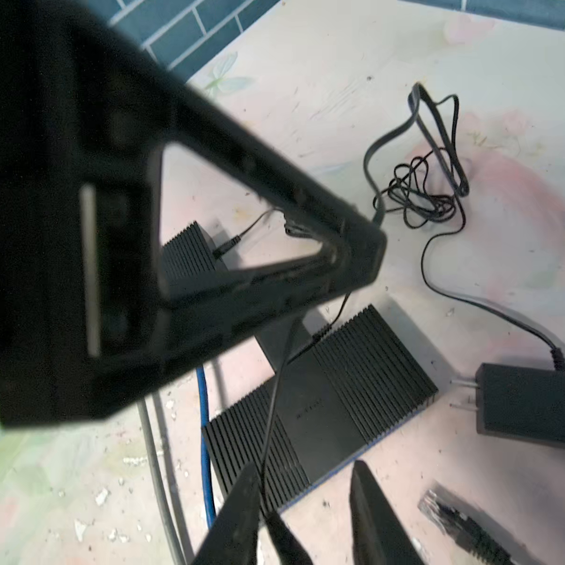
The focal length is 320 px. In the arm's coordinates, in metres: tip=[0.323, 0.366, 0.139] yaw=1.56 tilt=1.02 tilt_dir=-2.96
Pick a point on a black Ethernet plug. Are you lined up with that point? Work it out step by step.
Black Ethernet plug: at (456, 523)
Going straight down, the gripper lands at: (355, 485)
Gap right in the picture ~ 0.053 m
Gap up in the picture ~ -0.016 m
Picture right, in the arm's axes = (cos(yaw), sin(yaw)) = (cos(1.56), sin(1.56)) = (0.011, 1.000)
Picture up, in the arm's axes = (-sin(yaw), cos(yaw)) = (-1.000, 0.011)
Move = gap right * picture right + gap up * picture up = 0.053 * (0.011, 1.000) + (-0.016) * (-1.000, 0.011) = (0.017, 0.053) m
New position = tip + move = (0.323, 0.366) + (0.017, 0.053) = (0.340, 0.419) m
Length of the move = sqrt(0.017**2 + 0.053**2) = 0.056 m
Lined up (within 0.02 m)? 0.056 >= 0.02, so no
